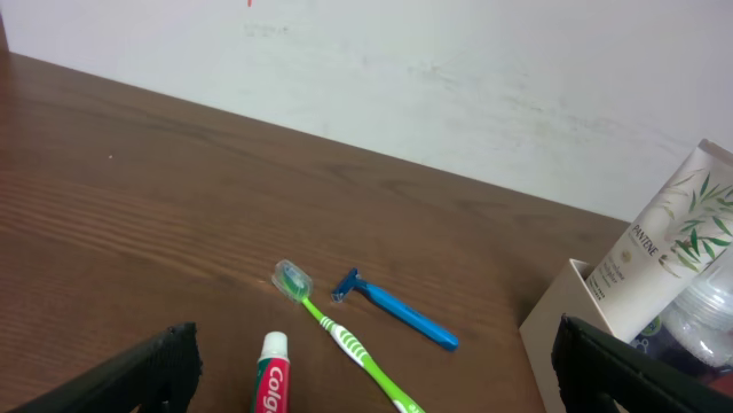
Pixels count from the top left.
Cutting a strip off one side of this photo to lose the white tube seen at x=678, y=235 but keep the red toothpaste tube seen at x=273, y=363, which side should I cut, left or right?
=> right
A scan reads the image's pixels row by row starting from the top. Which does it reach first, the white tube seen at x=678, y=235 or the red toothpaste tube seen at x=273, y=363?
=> the white tube
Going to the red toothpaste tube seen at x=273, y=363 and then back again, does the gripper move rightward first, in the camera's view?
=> no
